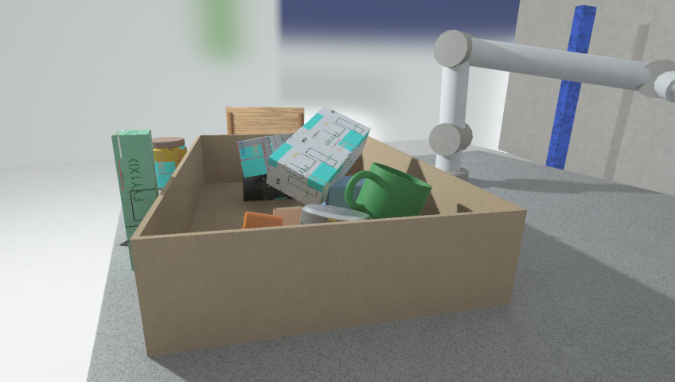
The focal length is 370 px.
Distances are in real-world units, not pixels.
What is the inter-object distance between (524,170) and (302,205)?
735mm

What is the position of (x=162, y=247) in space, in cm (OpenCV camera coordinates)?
(-15.3, 4.9, 32.7)

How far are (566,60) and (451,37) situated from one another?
0.259 m

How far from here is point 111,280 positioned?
0.480 meters

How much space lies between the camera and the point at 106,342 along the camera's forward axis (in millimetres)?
370

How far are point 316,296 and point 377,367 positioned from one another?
0.288 feet

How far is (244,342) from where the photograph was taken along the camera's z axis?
37.5 centimetres

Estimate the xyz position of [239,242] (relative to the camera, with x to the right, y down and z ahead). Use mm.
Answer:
(-89, 47, 343)

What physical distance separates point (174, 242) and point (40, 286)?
2.047m

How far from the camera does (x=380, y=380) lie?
13.04 inches

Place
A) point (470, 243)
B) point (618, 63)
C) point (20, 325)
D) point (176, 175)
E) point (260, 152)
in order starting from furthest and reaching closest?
point (20, 325), point (618, 63), point (260, 152), point (176, 175), point (470, 243)

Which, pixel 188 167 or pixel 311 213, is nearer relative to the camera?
pixel 311 213

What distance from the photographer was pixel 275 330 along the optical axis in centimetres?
37.9

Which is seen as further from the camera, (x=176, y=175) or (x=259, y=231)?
(x=176, y=175)

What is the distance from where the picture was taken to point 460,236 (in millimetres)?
403

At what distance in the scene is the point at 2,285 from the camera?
1839 millimetres

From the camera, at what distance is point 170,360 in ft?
1.147

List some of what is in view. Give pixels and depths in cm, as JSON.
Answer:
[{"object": "box", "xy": [134, 177], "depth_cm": 47.5}, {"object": "mug", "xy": [388, 192], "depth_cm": 47.5}]
